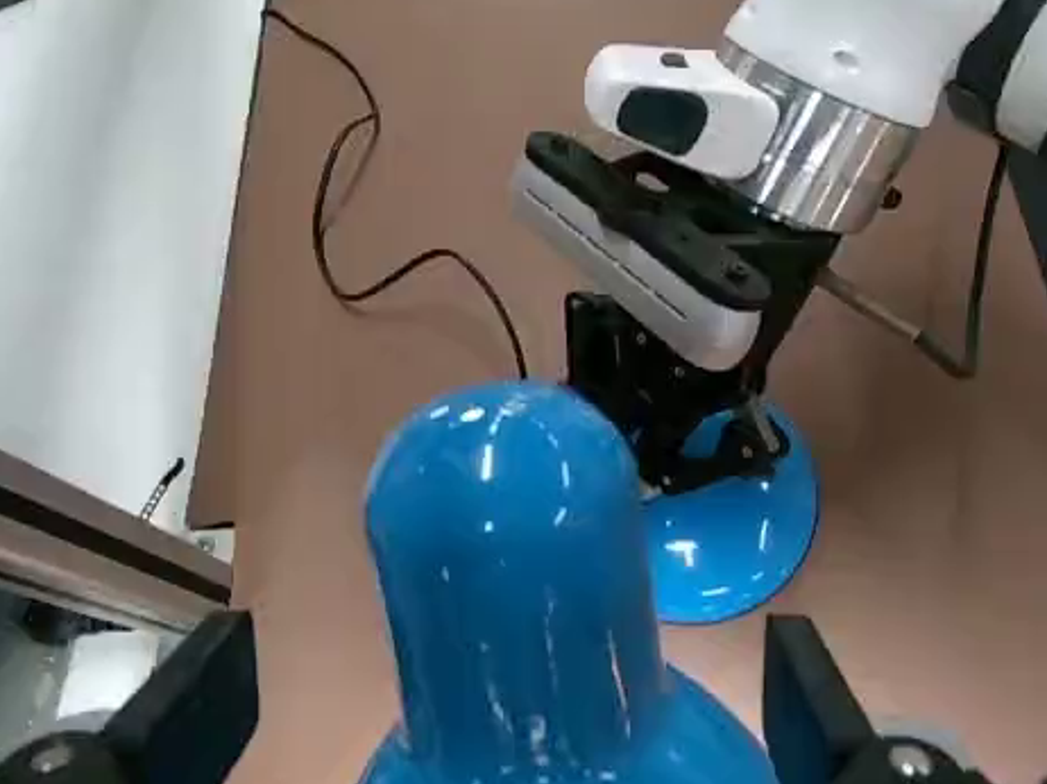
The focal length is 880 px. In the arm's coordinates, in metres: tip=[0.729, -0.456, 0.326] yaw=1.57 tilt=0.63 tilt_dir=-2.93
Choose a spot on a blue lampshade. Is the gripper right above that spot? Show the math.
Blue lampshade: pixel (515, 601)
Where the gripper would land: (515, 628)
Offset right in the picture ≈ 0.002 m
Offset up in the picture ≈ 0.002 m
Picture right, in the arm's axes = (cos(yaw), sin(yaw)) = (cos(1.57), sin(1.57)) = (0.001, 1.000)
Picture up, in the arm's axes = (-sin(yaw), cos(yaw)) = (-1.000, 0.001)
Move = offset right × picture right + offset up × picture up = 0.002 × (0.001, 1.000) + 0.002 × (-1.000, 0.001) = (-0.002, 0.002) m
Target = tip + move = (0.729, -0.456) + (-0.002, 0.002) = (0.727, -0.454) m
Distance to move = √((-0.002)² + 0.002²) = 0.003 m
Lined up (within 0.02 m)? 0.003 < 0.02, so yes
